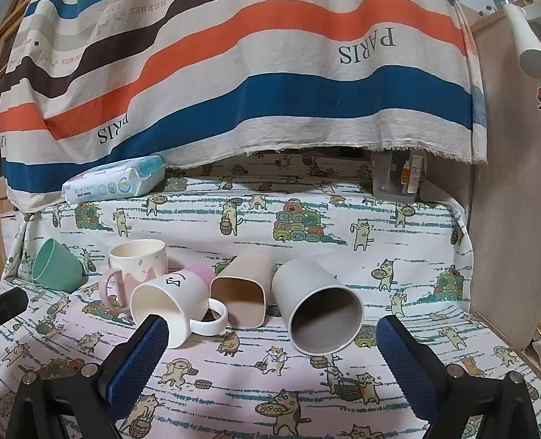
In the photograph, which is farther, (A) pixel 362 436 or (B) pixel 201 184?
(B) pixel 201 184

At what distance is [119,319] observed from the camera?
282mm

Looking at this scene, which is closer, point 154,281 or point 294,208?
point 154,281

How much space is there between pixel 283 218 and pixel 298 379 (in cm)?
22.2

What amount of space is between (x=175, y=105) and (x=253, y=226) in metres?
0.26

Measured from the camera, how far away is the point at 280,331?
0.28m

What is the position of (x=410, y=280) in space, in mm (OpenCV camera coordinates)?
(234, 97, 364)

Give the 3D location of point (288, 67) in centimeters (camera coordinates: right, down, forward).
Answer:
(2.4, -21.2, 30.3)

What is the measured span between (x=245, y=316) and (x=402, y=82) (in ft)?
1.21

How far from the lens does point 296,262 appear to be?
1.041 feet

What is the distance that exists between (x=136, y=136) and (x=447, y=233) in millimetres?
609

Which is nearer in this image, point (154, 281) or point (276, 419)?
point (276, 419)

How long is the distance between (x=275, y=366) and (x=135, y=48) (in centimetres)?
62.1

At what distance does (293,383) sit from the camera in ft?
0.64

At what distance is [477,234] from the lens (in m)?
0.31

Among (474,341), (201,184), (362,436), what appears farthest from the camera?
(201,184)

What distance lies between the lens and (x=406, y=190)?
1.117ft

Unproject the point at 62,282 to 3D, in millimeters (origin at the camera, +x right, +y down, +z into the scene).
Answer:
(-386, 105, 337)

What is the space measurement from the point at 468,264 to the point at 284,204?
0.33 meters

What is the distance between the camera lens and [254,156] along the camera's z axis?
508 mm

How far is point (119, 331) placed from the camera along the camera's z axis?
0.837 ft

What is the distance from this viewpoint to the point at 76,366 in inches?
6.92

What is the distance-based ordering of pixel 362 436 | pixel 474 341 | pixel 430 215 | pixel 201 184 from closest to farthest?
pixel 362 436 → pixel 474 341 → pixel 430 215 → pixel 201 184
